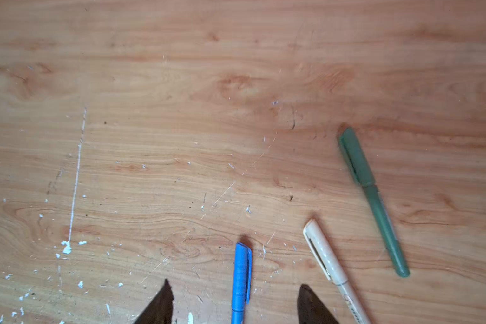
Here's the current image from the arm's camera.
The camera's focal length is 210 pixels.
[INFO] the beige pen at (329, 264) camera depth (cm): 19.9
[INFO] the beige pen at (329, 264) L/R: right
[INFO] end effector to the blue pen cap at (240, 291) axial (cm): 7.5
[INFO] end effector lateral offset to the blue pen cap at (240, 291) (cm): right by 0.7
